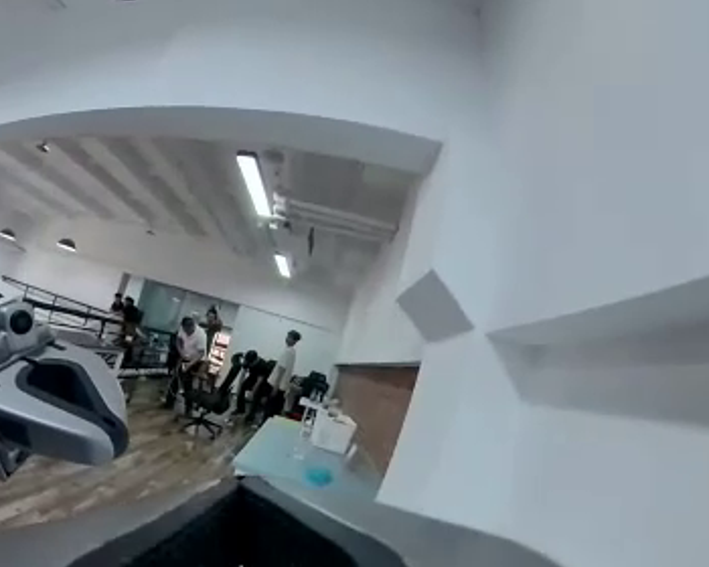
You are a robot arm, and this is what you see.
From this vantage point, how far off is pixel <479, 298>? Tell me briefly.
The depth is 87.6 cm.
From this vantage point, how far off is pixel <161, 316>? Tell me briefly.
The depth is 454.7 cm.
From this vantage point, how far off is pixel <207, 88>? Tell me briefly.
The depth is 108.6 cm.
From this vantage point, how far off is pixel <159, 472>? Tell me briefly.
The depth is 180.1 cm.
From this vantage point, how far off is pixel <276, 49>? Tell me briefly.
The depth is 117.1 cm.
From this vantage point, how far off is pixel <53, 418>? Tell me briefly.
The depth is 10.1 cm.
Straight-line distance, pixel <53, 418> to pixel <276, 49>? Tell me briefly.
About 152.7 cm apart.
